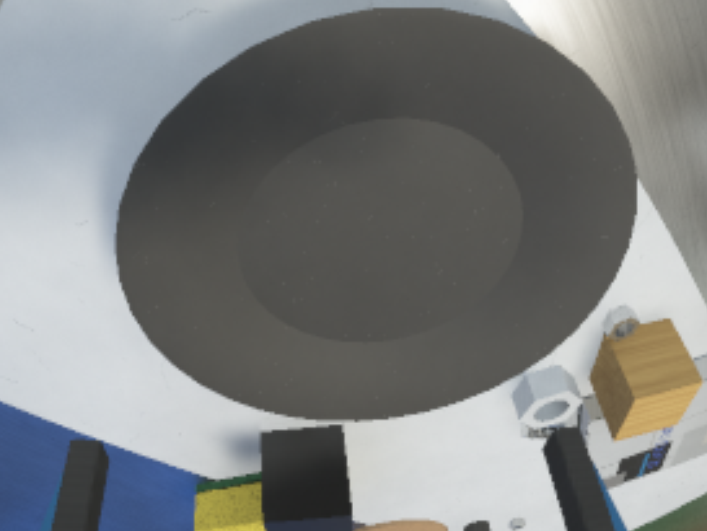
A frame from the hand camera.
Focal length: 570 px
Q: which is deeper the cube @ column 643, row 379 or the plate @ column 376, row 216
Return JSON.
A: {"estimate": "cube"}
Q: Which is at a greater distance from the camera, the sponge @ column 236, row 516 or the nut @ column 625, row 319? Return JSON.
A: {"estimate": "sponge"}
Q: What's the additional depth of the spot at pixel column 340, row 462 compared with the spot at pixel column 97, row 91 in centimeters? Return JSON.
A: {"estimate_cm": 12.6}
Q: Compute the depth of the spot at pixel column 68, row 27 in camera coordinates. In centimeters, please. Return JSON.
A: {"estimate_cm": 13.8}
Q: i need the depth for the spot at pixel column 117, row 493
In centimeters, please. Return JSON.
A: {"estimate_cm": 33.2}
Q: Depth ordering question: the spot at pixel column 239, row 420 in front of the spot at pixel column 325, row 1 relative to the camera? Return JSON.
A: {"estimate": false}
